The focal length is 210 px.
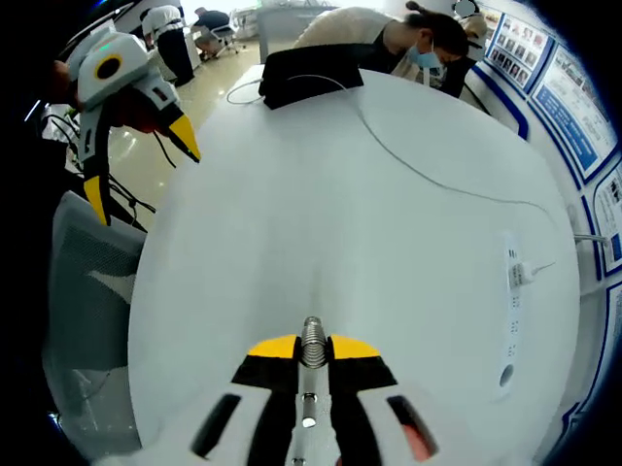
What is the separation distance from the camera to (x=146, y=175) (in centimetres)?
116.6

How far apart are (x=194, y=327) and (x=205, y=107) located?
81.67 inches

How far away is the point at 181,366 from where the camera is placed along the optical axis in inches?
6.99

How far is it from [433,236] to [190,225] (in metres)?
0.325

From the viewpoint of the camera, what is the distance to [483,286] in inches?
8.46

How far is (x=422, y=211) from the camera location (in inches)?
9.87

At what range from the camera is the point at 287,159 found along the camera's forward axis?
0.903 feet

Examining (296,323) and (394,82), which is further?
(394,82)

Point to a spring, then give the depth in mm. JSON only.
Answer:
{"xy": [313, 340], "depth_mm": 106}

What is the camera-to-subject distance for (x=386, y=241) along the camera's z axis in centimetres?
23.6

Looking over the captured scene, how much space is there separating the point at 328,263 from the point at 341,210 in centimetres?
6.9

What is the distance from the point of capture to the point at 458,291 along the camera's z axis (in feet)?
0.702

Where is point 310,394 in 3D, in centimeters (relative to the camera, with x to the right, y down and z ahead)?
(-0.5, 16.7, 17.6)

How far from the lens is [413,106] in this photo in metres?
0.341

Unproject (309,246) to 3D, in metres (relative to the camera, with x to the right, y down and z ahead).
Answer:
(-0.006, 0.006, 0.233)

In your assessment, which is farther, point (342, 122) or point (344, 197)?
point (342, 122)

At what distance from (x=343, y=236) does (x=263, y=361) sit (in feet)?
0.596

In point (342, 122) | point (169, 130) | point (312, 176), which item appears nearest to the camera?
point (169, 130)
